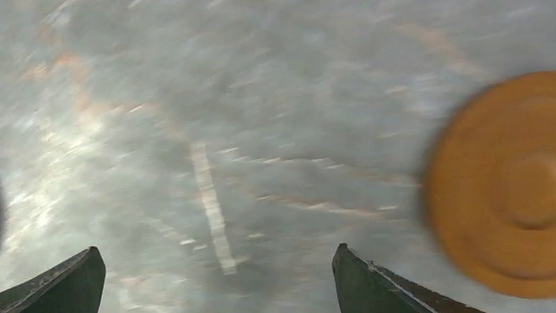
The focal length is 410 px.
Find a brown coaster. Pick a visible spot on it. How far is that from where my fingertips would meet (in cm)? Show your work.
Where the fingertips would meet: pixel (217, 257), depth: about 15.0 cm
Brown coaster: pixel (527, 178), depth: about 20.0 cm
Ahead = object depth - fingertip depth = 20.0 - 15.0 = 5.0 cm
Right of the fingertips: about 15.2 cm
Down from the fingertips: about -3.3 cm
Distance = sqrt(ahead^2 + right^2 + down^2) = sqrt(5.0^2 + 15.2^2 + (-3.3)^2) = 16.3 cm
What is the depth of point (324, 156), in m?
0.207
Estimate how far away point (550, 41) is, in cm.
19.9
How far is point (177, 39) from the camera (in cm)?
20.4
